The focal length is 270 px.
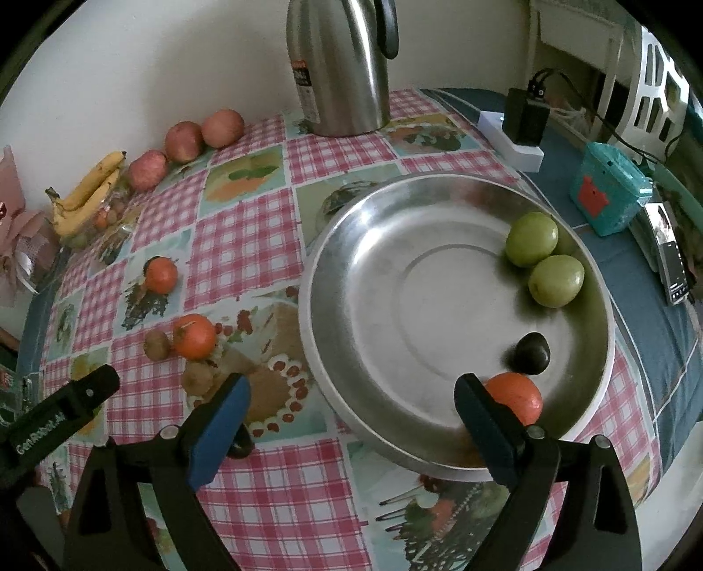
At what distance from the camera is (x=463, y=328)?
0.18m

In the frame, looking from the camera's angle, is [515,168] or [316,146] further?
[316,146]

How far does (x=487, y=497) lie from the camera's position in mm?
120

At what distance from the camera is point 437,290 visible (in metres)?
0.19

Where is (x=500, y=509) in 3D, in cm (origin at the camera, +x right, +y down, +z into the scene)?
(9.6, 13.2, 11.3)

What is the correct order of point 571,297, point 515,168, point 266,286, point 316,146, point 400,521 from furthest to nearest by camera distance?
point 316,146, point 515,168, point 266,286, point 571,297, point 400,521

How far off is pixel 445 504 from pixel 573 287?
17.2cm

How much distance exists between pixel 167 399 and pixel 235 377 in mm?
144

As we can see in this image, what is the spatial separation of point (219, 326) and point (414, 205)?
0.19 m

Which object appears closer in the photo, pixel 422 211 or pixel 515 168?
pixel 422 211

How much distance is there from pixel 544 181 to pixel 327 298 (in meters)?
0.29

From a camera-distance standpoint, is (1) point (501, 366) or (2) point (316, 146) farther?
(2) point (316, 146)

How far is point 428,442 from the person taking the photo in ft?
0.45

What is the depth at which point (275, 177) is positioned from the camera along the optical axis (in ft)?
0.93

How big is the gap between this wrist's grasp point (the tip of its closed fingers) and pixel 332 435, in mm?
58

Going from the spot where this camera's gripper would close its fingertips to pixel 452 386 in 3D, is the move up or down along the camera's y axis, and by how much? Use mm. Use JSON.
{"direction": "down", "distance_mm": 19}

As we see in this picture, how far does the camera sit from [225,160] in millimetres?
331

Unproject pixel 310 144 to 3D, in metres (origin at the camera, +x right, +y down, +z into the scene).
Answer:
(-0.053, -0.209, 0.312)

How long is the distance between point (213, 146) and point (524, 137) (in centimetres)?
45.3

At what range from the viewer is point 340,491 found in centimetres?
13.8

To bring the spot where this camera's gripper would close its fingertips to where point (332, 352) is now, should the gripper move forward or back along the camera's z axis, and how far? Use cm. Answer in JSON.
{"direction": "forward", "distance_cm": 3.2}

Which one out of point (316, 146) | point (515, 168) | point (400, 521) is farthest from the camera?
point (316, 146)

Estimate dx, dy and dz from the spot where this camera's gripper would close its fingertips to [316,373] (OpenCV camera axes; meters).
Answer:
(-0.020, 0.003, 0.015)

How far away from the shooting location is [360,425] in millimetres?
128

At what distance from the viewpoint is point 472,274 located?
0.20m

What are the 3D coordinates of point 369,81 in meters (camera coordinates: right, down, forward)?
(0.024, -0.275, 0.252)

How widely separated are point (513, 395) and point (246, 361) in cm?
18.0
